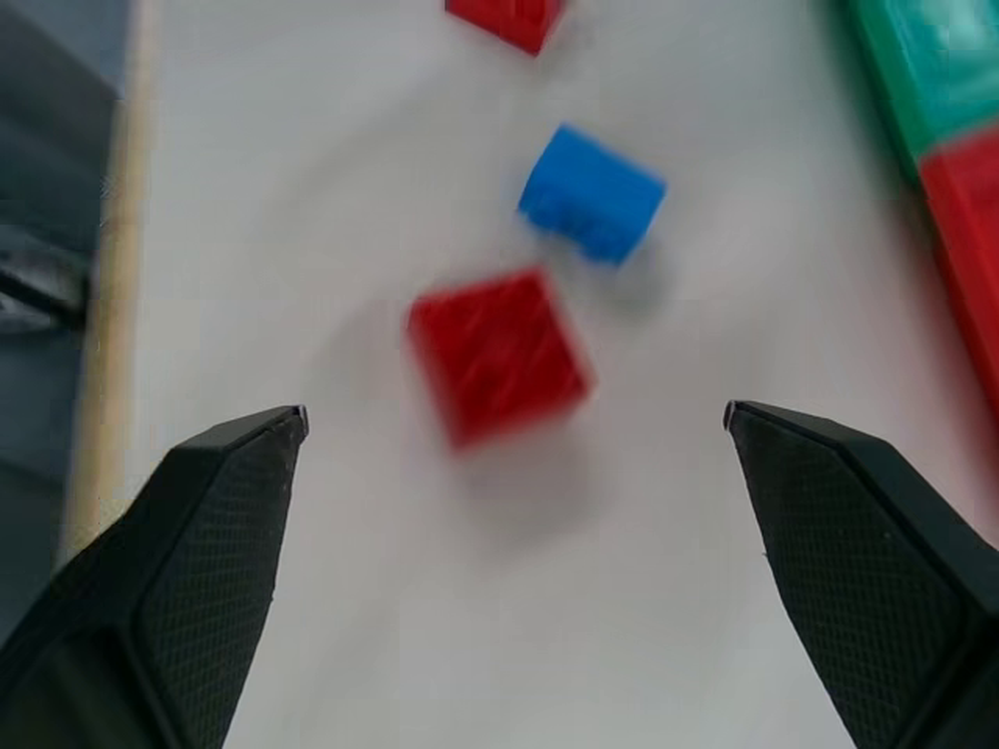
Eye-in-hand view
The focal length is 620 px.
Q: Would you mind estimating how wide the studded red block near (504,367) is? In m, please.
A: 0.033 metres or so.
